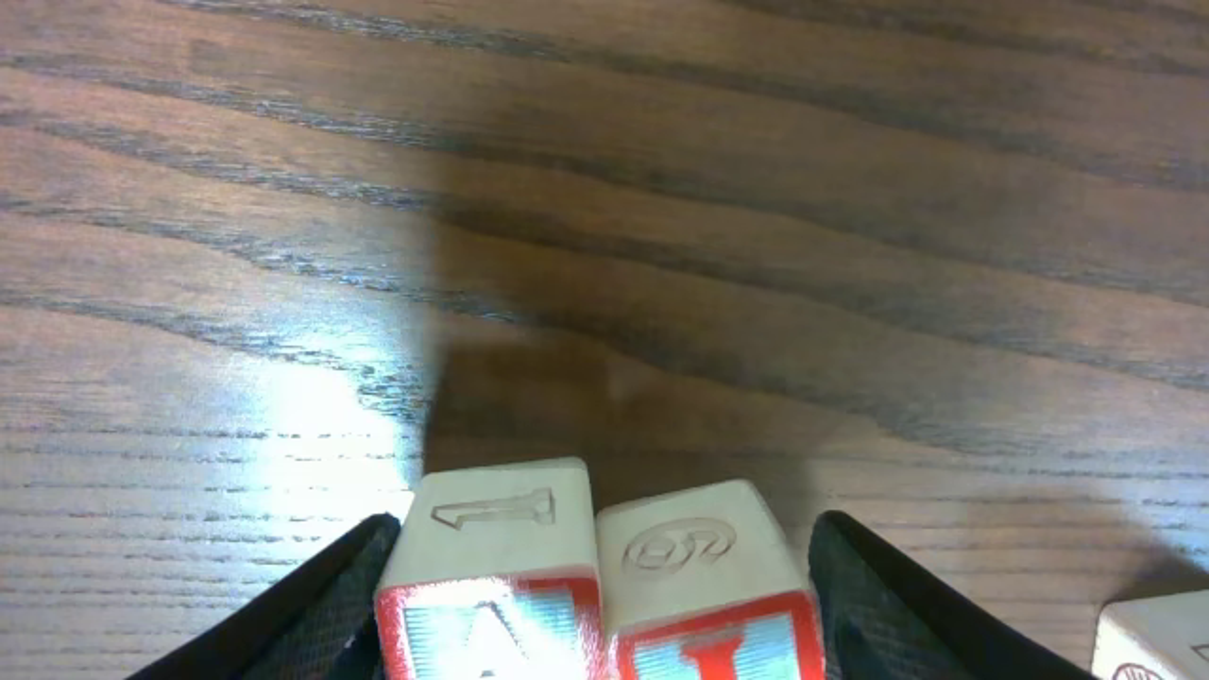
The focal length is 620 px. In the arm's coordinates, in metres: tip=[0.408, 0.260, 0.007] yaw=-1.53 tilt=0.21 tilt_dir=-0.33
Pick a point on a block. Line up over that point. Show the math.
Block: pixel (488, 586)
Where the gripper would land: (597, 562)
Offset right in the picture ≈ -0.015 m
Offset up in the picture ≈ 0.008 m (measured parallel to the ground, though from here the point appears below the landing spot)
Picture right, in the arm's axes = (cos(yaw), sin(yaw)) = (cos(-1.53), sin(-1.53)) = (0.041, -0.999)
Picture up, in the arm's axes = (-sin(yaw), cos(yaw)) = (0.999, 0.041)
Move = offset right × picture right + offset up × picture up = -0.015 × (0.041, -0.999) + 0.008 × (0.999, 0.041) = (0.007, 0.015) m
New position = tip + move = (0.408, 0.260) + (0.007, 0.015) = (0.415, 0.275) m
Distance to move = √(0.007² + 0.015²) = 0.017 m
Lined up before moving (within 0.02 m)? 0.017 < 0.02, so yes
